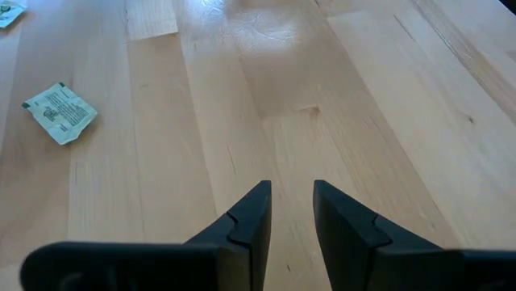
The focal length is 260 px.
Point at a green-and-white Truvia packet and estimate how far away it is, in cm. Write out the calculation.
Position in the image: (60, 110)
Opposite edges: (44, 126), (75, 94)
Size in the image = sqrt((75 - 44)^2 + (126 - 94)^2) = 45 px
Physical size ≈ 3.3 cm
Distance from the camera = focal length * physical size / size in the image = 260 * 3.3 / 45 = 19.1 cm
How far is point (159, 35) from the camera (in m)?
0.24
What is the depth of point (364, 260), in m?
0.06
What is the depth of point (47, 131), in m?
0.20
